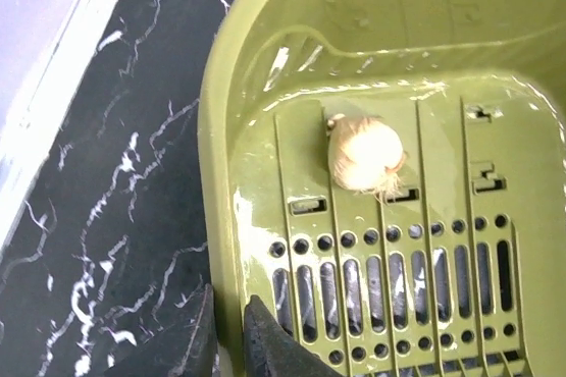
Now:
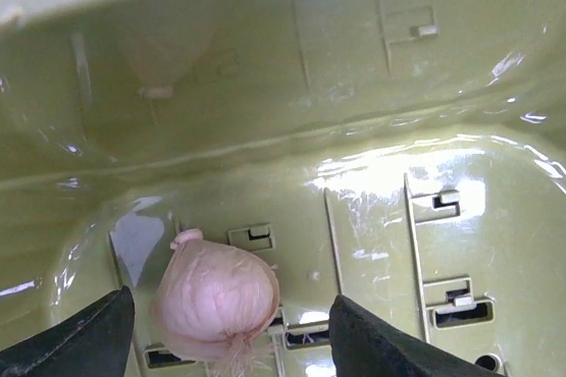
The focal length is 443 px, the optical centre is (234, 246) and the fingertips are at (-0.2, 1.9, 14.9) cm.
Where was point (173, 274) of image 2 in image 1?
[347, 127]
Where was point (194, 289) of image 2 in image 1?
[366, 133]
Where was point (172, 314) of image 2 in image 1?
[345, 154]
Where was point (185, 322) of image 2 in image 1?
[358, 155]
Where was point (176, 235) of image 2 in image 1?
[330, 117]
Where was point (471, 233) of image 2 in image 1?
[496, 135]
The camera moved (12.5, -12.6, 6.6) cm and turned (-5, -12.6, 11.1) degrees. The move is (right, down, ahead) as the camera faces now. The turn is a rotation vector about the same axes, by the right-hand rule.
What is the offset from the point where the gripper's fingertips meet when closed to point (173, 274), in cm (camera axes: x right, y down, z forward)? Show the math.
In image 1: (347, 127)
Lens distortion: small
With the camera's turn undone = (347, 127) rotated by (5, 12.6, -11.1) degrees = (431, 41)
Disparity in x = 431 − 173 = 258 px
Pixels from centre = 431 − 234 = 197 px
Depth = (focal length × move right − pixels from centre × move ahead) / disparity = (443 × 12.5 − 197 × 6.6) / 258 = (5537.5 − 1300.2) / 258 = 4237.3 / 258 = 16.4 cm
Right of the camera = (x − centre x) × depth / focal length = (173 − 234) × 16.4 / 443 = -2.3 cm
Down from the camera = (y − centre y) × depth / focal length = (274 − 246) × 16.4 / 443 = 1.0 cm
Offset = (right, down, depth) − fingertips = (-2.3, 1.0, 16.4) − (-0.2, 1.9, 14.9) = (-2.1, -0.9, 1.5) cm
Between the fingers? no
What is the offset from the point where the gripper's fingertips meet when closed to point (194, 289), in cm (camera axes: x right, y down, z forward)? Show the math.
In image 1: (366, 133)
Lens distortion: small
With the camera's turn undone = (366, 133) rotated by (5, 12.6, -11.1) degrees = (454, 41)
Disparity in x = 454 − 194 = 260 px
Pixels from centre = 454 − 234 = 220 px
Depth = (focal length × move right − pixels from centre × move ahead) / disparity = (443 × 12.5 − 220 × 6.6) / 260 = (5537.5 − 1452) / 260 = 4085.5 / 260 = 15.7 cm
Right of the camera = (x − centre x) × depth / focal length = (194 − 234) × 15.7 / 443 = -1.4 cm
Down from the camera = (y − centre y) × depth / focal length = (289 − 246) × 15.7 / 443 = 1.5 cm
Offset = (right, down, depth) − fingertips = (-1.4, 1.5, 15.7) − (-0.2, 1.9, 14.9) = (-1.2, -0.4, 0.8) cm
Between the fingers? maybe
